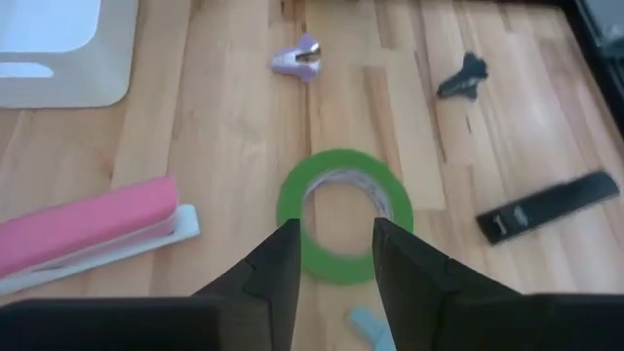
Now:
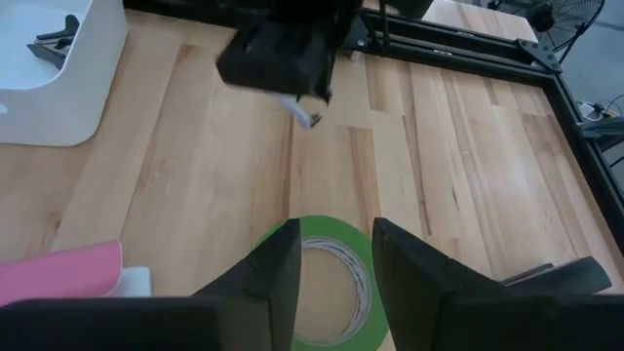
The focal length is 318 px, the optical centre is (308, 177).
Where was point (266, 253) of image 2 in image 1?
on the gripper
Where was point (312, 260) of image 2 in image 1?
[336, 191]
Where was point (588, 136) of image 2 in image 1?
[609, 54]
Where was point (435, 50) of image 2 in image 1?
out of view
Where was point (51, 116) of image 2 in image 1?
[90, 77]
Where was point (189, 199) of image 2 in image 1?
[220, 144]
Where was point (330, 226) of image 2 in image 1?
[350, 158]
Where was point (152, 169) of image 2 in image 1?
[183, 120]
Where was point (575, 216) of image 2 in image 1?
[591, 137]
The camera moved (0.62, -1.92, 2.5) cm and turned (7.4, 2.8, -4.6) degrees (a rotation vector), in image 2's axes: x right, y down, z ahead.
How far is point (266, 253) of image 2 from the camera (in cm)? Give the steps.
Same point in image 1: it moves with the camera, so can't triangulate
Depth by eye: about 7.7 cm
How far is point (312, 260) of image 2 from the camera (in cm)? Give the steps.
Same point in image 1: (336, 191)
Lens distortion: small
Corrected for the turn = (336, 191) rotated by (-7.4, -2.8, 4.6) degrees = (318, 234)
Shift in y = 234 - 260 = -26 px
Pixels from centre = 234 - 177 = 57 px
Depth = (focal length * move down - pixels from centre * move ahead) / shift = (318 * (-1.92) - 57 * 2.5) / (-26) = (-610.56 - 142.5) / (-26) = -753.06 / (-26) = 29.0 cm
